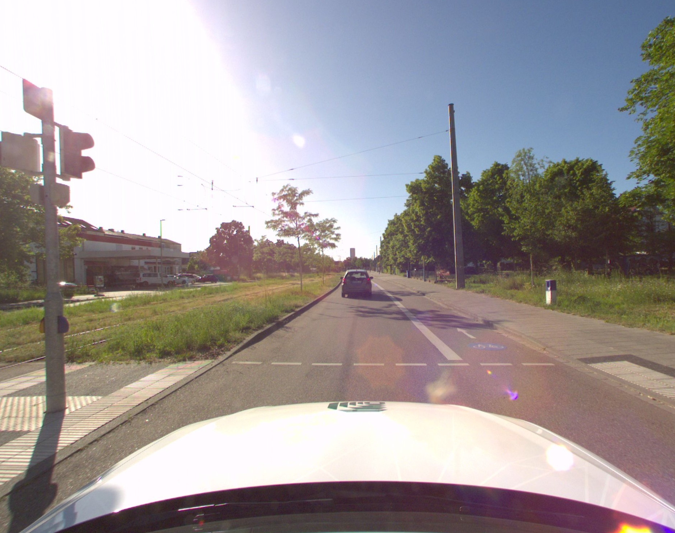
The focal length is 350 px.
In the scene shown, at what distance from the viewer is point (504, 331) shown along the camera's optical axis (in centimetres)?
851

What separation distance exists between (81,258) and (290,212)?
145ft

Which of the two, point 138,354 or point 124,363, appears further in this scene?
point 138,354

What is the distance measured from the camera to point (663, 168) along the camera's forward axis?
8447 mm

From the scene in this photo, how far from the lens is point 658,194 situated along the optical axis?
8.81 metres

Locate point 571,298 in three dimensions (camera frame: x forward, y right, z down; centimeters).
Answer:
(1144, 785, 105)

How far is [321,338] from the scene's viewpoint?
322 inches

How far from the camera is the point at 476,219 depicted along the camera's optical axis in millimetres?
35597

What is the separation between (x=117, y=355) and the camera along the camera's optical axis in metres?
6.69

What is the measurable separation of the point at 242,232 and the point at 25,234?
146ft

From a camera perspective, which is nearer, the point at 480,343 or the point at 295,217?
the point at 480,343

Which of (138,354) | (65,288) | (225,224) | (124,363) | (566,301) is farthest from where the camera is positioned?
(225,224)

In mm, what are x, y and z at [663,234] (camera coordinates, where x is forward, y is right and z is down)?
(28629, 27699, -2678)

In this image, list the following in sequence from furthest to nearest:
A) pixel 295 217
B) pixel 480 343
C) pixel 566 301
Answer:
pixel 295 217
pixel 566 301
pixel 480 343

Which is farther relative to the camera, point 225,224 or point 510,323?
point 225,224

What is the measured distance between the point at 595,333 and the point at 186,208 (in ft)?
73.0

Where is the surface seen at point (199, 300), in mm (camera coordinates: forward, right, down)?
(20221, -7751, 1897)

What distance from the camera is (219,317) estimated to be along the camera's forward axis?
9744mm

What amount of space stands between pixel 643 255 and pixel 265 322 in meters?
31.2

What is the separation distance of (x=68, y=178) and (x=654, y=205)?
12303 millimetres

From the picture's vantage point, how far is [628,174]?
9.31m

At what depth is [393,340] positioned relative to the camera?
25.0 ft

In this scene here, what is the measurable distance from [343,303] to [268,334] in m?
8.04
